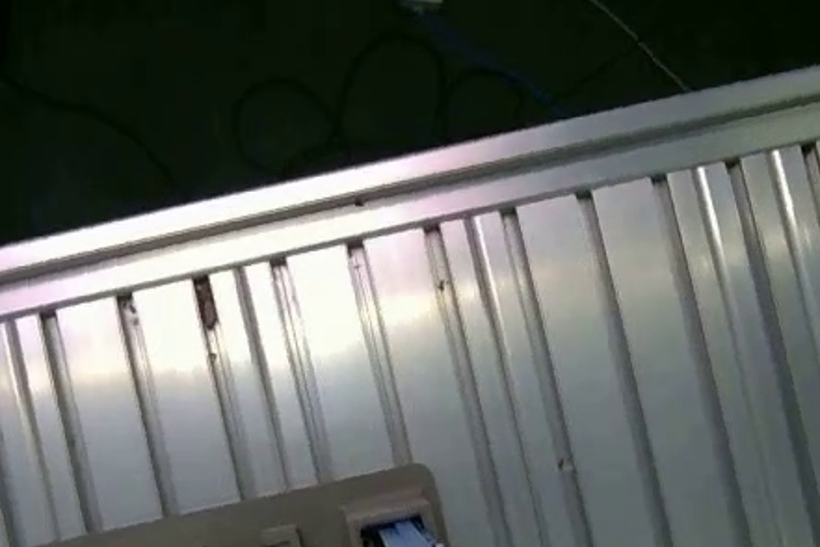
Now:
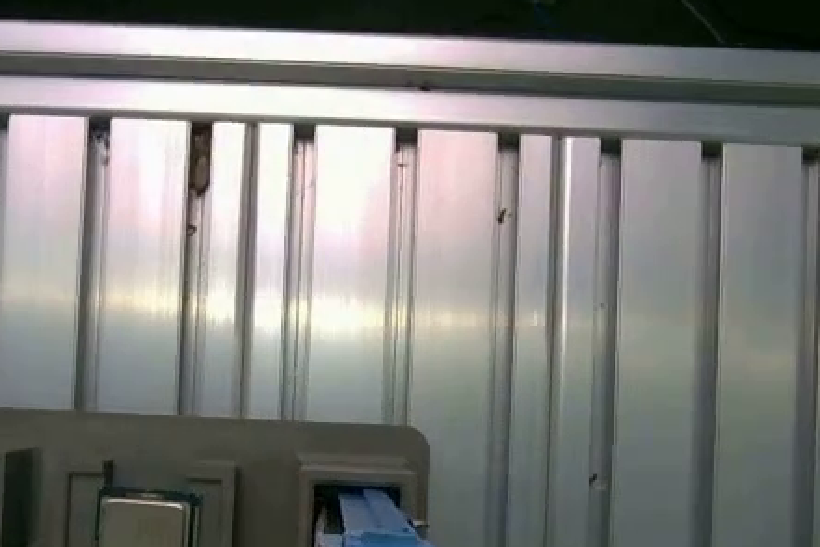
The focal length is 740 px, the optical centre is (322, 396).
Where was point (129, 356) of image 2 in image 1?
[193, 465]
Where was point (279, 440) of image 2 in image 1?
[323, 499]
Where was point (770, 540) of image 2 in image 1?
[704, 473]
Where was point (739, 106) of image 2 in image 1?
[596, 158]
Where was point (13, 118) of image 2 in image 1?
[59, 310]
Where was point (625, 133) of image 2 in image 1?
[516, 201]
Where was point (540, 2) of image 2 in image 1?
[426, 10]
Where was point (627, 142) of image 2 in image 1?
[519, 208]
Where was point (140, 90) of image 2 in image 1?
[148, 263]
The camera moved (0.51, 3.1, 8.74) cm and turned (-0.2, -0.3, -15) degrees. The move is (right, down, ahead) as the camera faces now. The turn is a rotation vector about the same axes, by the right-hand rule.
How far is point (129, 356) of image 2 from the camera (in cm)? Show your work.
Same point in image 1: (193, 465)
Lens distortion: small
Without the rotation = (193, 465) rotated by (0.2, 0.3, 15) degrees = (184, 427)
Disparity in y = 427 - 356 = 71 px
Pixels from centre = 427 - 396 = 31 px
Depth = (focal length * move down - pixels from centre * move ahead) / disparity = (740 * 3.1 - 31 * 8.74) / 71 = (2294 - 270.94) / 71 = 2023.06 / 71 = 28.5 cm
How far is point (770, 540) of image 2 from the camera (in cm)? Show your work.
Same point in image 1: (704, 473)
Lens distortion: small
Without the rotation = (704, 473) rotated by (0.2, 0.3, 15) degrees = (676, 568)
Disparity in x = 676 - 770 = -94 px
Pixels from centre = 676 - 322 = 354 px
Depth = (focal length * move right - pixels from centre * move ahead) / disparity = (740 * 0.51 - 354 * 8.74) / (-94) = (377.4 - 3093.96) / (-94) = -2716.56 / (-94) = 28.9 cm
